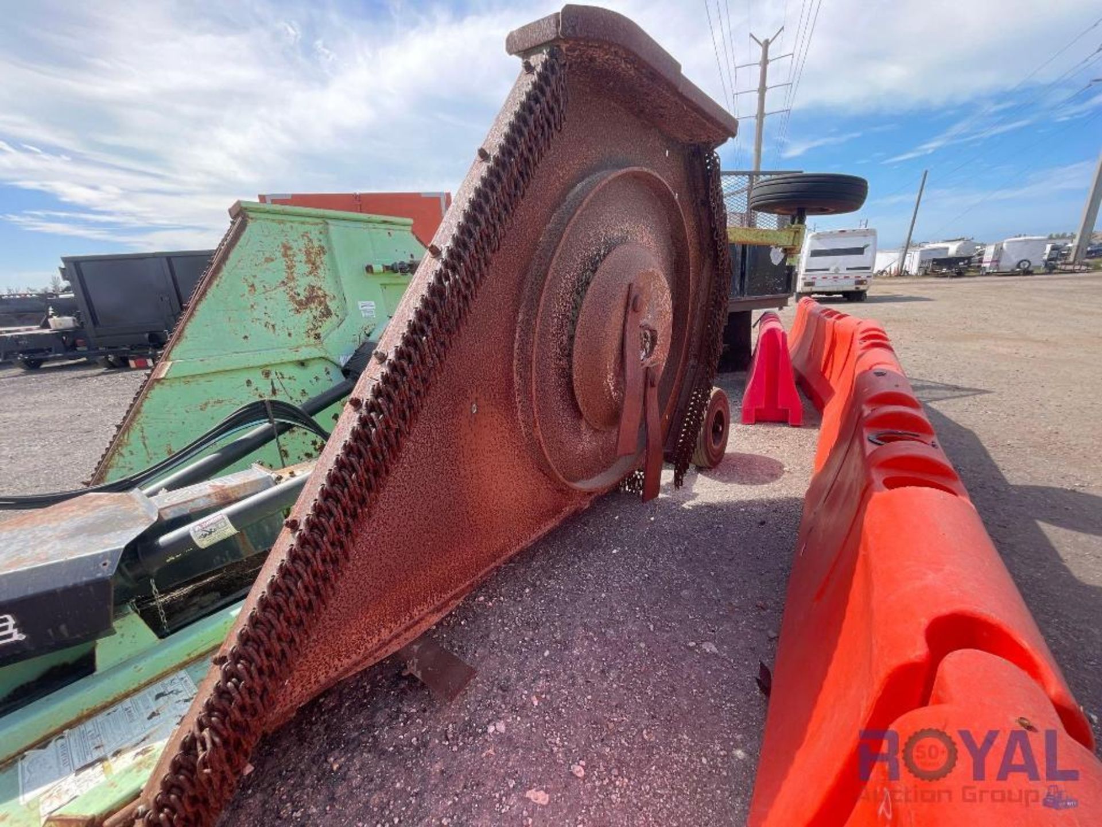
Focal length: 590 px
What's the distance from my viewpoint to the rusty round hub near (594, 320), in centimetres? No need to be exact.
165cm
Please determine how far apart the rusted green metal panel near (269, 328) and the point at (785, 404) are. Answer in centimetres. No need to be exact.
266cm
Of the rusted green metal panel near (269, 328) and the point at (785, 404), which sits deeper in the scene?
the point at (785, 404)
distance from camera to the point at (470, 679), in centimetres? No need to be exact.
154cm
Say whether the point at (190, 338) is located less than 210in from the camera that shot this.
yes
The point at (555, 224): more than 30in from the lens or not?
yes
